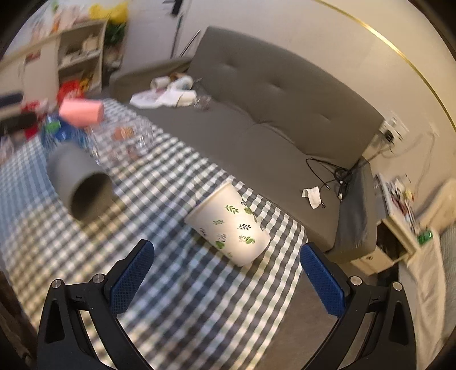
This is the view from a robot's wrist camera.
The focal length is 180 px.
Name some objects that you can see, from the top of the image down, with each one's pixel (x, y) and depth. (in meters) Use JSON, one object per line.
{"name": "white paper roll", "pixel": [162, 82], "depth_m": 0.826}
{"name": "white paper roll", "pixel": [187, 98], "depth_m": 0.797}
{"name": "clear plastic container", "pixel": [202, 102], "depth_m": 0.798}
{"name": "gray sofa", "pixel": [272, 110], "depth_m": 0.858}
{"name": "clear plastic container", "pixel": [128, 139], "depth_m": 0.220}
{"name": "black cable", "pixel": [343, 176], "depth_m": 0.806}
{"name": "crumpled white tissue", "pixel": [313, 194], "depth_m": 0.621}
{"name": "white paper cup", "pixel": [223, 218], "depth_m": 0.176}

